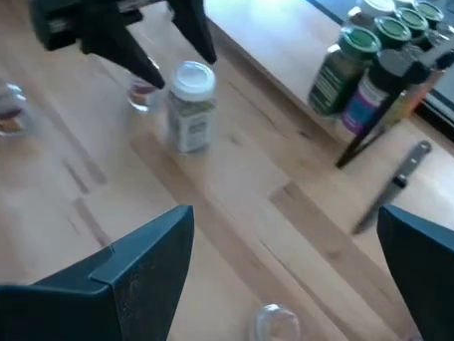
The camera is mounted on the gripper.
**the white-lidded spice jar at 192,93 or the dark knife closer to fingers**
The white-lidded spice jar.

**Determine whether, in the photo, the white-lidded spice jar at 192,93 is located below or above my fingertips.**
Above.

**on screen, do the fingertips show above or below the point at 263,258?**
Above.

